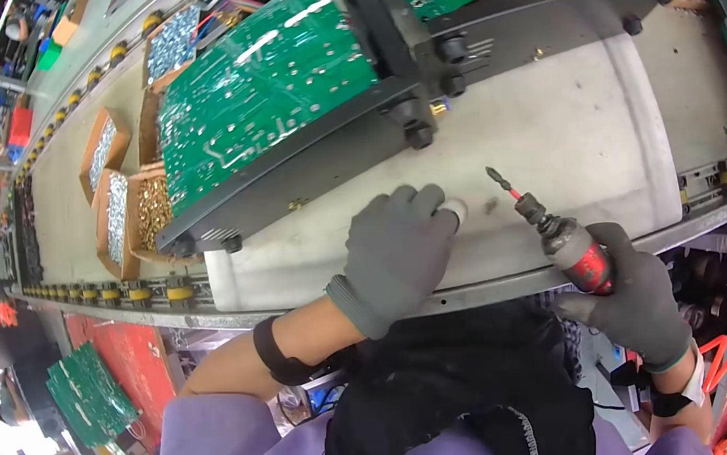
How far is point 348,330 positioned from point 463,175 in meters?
0.181

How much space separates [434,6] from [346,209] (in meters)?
0.223

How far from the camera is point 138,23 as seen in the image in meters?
0.482

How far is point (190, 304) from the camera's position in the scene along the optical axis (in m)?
0.460

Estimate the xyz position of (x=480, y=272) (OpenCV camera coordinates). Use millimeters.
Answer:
(117, 48, 307)

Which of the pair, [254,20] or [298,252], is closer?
[254,20]

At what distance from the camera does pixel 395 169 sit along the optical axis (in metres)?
0.317

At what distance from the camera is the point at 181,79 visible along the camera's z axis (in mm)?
289

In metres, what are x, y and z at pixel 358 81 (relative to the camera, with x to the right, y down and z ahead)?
(-0.005, -0.104, 0.213)

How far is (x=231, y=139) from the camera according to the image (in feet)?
0.825

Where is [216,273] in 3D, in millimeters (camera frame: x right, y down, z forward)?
(-199, 65, 398)

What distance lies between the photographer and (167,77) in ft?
1.431

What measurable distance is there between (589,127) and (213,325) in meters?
0.520

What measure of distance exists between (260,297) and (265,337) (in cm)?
11.5

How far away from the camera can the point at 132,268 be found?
533mm

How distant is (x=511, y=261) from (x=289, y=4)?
33.1 cm

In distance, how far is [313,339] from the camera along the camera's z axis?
0.256m

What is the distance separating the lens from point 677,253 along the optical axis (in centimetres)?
53.5

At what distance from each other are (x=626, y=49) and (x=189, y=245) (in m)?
0.524
